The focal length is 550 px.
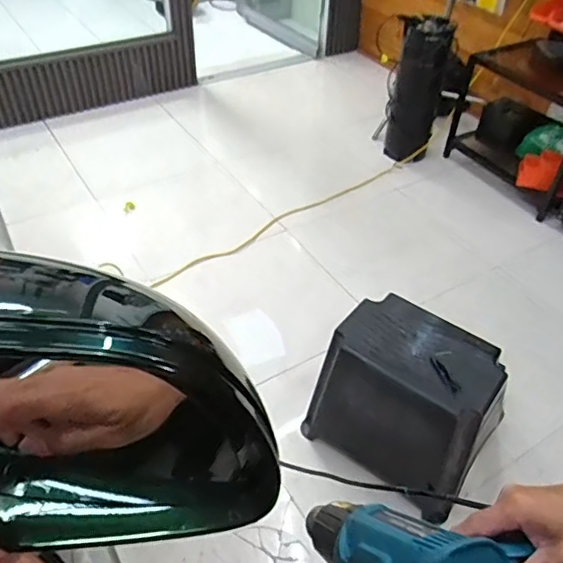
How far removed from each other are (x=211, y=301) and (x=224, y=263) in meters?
0.175

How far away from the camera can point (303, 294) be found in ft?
6.775

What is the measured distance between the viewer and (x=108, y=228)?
236.6 centimetres

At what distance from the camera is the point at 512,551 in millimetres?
408

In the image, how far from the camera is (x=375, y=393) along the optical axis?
130.2cm

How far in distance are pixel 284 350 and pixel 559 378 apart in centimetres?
92.3

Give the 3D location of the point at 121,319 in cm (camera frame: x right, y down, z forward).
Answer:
(-7.2, 1.7, 24.7)

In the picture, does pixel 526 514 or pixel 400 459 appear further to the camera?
pixel 400 459

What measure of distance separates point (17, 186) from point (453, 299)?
71.21 inches

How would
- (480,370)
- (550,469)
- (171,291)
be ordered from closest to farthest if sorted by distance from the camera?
(480,370) < (550,469) < (171,291)

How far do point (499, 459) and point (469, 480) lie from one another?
12.0 centimetres

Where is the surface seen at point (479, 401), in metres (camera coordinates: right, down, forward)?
(0.432, 0.263, 1.203)

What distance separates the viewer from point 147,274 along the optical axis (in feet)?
6.846

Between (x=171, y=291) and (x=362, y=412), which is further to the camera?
(x=171, y=291)

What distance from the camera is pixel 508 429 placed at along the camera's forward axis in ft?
5.274

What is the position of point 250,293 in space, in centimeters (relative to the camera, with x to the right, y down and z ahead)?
(-11.4, 4.5, 205.9)

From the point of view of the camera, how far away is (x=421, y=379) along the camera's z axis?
1.251 meters

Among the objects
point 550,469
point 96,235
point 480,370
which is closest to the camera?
point 480,370

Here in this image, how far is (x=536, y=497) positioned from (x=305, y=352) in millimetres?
1434

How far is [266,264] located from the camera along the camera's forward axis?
84.61 inches

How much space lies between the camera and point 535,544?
40.6cm

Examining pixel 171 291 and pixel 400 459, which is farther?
pixel 171 291

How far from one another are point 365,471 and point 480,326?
776 mm
